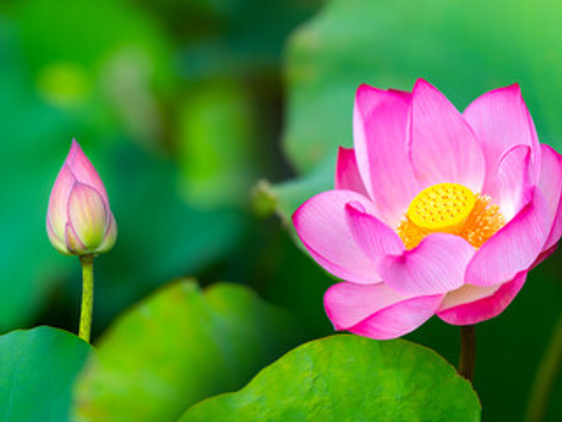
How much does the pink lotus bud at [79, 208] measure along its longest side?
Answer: around 3.4 inches
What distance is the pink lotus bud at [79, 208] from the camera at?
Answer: around 44.6 inches
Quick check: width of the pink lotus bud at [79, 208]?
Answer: around 1.9 inches
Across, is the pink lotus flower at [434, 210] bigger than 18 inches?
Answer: no
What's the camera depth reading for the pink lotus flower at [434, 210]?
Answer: around 46.5 inches
